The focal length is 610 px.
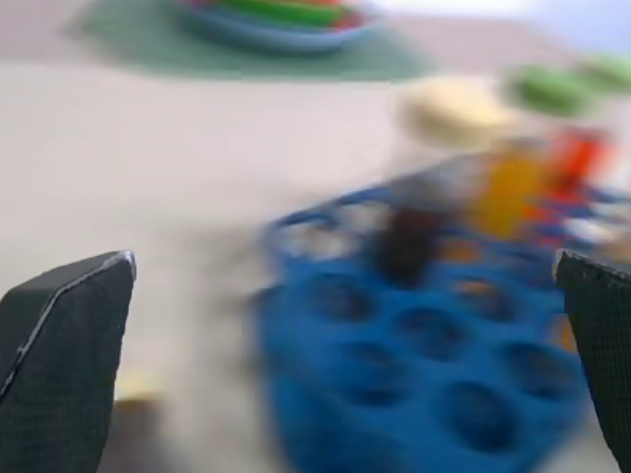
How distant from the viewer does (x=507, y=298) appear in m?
0.252

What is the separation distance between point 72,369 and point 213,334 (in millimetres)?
187

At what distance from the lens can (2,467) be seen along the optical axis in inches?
2.35

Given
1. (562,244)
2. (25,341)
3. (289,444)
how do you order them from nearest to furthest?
1. (25,341)
2. (289,444)
3. (562,244)

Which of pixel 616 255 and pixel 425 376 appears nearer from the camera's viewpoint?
pixel 425 376

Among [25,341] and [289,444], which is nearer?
[25,341]

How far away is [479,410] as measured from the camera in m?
0.206

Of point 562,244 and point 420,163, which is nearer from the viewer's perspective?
point 420,163

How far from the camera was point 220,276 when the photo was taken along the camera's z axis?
0.951 ft

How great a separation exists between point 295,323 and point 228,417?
48 millimetres

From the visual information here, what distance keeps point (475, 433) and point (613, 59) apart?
20.8 cm

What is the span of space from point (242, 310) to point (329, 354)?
78 millimetres

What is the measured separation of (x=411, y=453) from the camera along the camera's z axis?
0.178m

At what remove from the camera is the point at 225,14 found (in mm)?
527

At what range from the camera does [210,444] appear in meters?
0.217

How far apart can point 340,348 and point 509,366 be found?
0.065m

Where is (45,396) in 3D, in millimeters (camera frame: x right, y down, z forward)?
(-30, 18, 68)

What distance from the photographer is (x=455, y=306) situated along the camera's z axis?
0.239m

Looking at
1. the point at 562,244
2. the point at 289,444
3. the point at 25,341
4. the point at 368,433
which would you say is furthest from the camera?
the point at 562,244

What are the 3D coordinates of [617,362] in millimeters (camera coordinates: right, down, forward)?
(42, 17, 86)

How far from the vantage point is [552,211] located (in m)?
0.330

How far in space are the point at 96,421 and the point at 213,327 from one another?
18.0 centimetres

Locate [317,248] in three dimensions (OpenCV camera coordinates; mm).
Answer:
(1, 5, 273)
